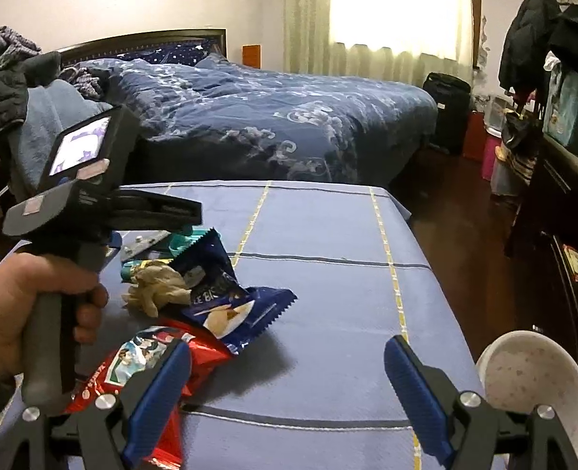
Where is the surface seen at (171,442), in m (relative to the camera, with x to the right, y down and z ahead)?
(-0.063, 0.108, 0.118)

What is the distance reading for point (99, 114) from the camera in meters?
0.194

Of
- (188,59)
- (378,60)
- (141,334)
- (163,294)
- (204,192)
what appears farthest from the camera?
(378,60)

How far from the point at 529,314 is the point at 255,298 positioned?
3.034ft

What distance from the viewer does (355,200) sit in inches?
15.95

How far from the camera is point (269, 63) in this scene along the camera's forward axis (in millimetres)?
3139

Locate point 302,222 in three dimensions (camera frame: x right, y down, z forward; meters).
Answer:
(0.016, -0.016, 0.353)

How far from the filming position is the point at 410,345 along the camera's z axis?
0.205 meters

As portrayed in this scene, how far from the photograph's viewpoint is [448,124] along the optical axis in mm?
2199

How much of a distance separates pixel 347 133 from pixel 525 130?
51.87 inches

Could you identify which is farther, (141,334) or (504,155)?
(504,155)

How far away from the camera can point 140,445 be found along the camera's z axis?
56 millimetres

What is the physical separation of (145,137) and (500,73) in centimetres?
171.4

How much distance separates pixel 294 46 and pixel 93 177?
3501mm

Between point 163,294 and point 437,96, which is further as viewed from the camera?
point 437,96

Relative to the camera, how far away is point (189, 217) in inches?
9.00

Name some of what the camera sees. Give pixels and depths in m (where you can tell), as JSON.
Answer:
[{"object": "red wrapper", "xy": [205, 352], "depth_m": 0.167}, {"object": "blue biscuit bag", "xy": [236, 303], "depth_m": 0.186}, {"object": "crumpled tissue", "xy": [157, 287], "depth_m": 0.215}, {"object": "blue duvet", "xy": [264, 122], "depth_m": 0.566}, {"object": "white bin", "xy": [536, 384]}]

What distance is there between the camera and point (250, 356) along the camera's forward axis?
197mm
